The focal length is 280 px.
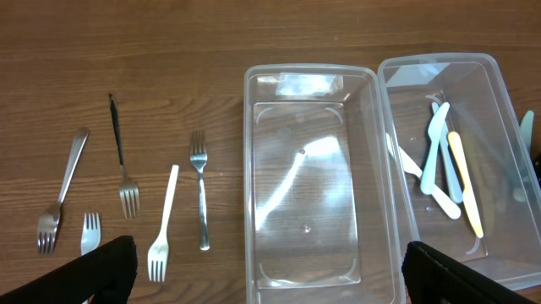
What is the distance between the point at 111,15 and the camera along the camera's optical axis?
477 mm

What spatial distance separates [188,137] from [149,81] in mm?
120

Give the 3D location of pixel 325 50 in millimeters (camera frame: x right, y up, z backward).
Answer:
(96, 186, -496)

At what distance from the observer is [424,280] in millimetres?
83

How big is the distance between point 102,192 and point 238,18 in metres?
0.372

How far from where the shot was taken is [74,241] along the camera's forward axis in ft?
1.274

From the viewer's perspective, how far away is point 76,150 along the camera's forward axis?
16.43 inches

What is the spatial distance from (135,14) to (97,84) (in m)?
0.145

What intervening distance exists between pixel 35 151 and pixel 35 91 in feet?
0.329

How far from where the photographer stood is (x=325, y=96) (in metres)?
0.451

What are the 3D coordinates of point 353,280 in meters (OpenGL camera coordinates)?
(0.123, -0.192, -0.409)

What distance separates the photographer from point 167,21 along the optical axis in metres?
0.484

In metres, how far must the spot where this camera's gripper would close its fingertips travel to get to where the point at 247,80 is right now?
0.296

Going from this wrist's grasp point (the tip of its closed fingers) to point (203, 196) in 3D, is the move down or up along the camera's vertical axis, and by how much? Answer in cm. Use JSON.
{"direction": "down", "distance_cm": 3.3}

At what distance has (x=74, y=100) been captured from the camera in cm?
43.6

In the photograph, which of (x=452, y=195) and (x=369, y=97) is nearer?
(x=369, y=97)

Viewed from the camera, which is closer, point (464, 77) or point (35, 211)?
point (35, 211)

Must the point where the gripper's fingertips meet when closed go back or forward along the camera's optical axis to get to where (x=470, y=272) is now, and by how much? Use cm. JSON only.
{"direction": "back", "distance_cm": 2.5}

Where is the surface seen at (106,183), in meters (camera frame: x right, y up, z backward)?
(-0.250, -0.047, -0.411)

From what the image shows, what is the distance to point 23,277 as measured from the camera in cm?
37.3

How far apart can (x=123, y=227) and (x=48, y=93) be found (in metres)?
0.252

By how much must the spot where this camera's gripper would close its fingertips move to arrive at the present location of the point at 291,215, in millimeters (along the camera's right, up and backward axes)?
(31, -63, -328)

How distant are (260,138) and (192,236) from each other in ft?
0.599

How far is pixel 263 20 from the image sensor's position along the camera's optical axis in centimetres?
50.0

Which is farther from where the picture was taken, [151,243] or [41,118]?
[41,118]
